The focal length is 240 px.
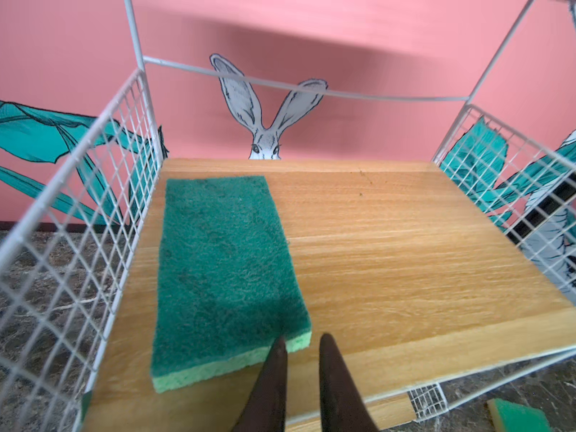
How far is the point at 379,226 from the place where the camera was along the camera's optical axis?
0.195 meters

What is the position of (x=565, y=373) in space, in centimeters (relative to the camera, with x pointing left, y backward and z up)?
(-46.7, -39.0, -24.8)

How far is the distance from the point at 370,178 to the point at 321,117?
192 millimetres

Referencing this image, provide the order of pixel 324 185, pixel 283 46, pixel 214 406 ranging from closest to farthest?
pixel 214 406 < pixel 324 185 < pixel 283 46

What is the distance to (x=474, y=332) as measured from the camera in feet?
0.468

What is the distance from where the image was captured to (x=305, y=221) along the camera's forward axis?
0.188 metres

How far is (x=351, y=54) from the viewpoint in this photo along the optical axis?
0.336m

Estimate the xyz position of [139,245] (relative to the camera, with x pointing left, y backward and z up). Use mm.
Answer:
(93, -159, -17)

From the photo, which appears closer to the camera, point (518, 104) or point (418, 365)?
point (418, 365)

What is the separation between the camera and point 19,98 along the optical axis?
0.337 meters

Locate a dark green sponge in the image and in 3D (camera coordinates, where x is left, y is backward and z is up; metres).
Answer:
(224, 269), at (0.032, -0.129, -0.026)

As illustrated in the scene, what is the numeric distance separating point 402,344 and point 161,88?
1.299 feet

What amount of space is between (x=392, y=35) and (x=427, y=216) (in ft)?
0.861

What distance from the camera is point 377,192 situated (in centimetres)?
22.5

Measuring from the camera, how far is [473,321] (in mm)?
147

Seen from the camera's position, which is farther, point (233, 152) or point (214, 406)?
point (233, 152)

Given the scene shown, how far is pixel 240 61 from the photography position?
331mm

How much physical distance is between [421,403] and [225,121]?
1.553ft
